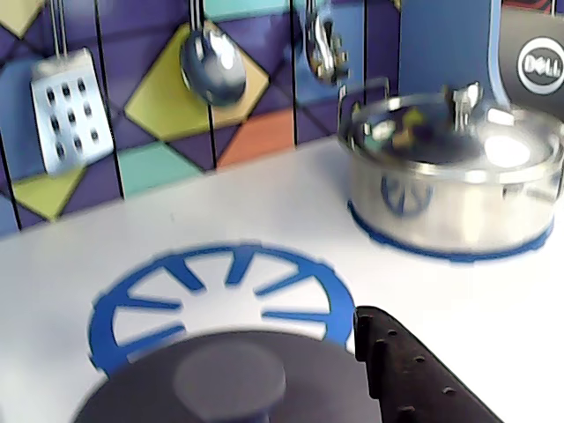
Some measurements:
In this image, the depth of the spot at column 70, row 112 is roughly 25.8 centimeters.
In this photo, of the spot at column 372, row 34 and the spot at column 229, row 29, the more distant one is the spot at column 372, row 34.
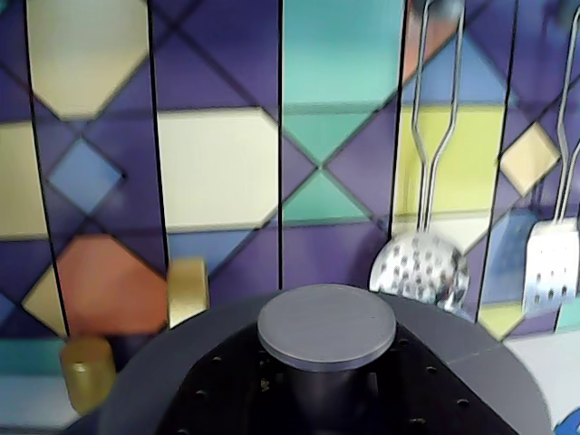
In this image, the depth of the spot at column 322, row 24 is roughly 26.7 centimeters.
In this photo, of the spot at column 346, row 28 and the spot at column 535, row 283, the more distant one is the spot at column 535, row 283.
